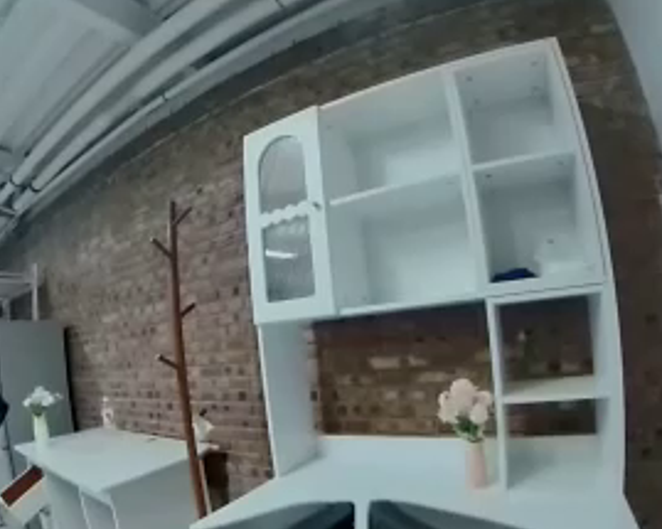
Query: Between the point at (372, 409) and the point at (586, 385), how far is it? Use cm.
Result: Roughly 72.9 centimetres.
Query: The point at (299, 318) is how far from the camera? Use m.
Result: Roughly 1.067 metres.
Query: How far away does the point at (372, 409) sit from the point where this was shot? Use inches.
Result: Roughly 49.4 inches.
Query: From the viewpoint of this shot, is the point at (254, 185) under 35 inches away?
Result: No.
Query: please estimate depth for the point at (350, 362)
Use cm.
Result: Roughly 132.1 centimetres.
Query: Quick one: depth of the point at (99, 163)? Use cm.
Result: Roughly 245.1 centimetres.
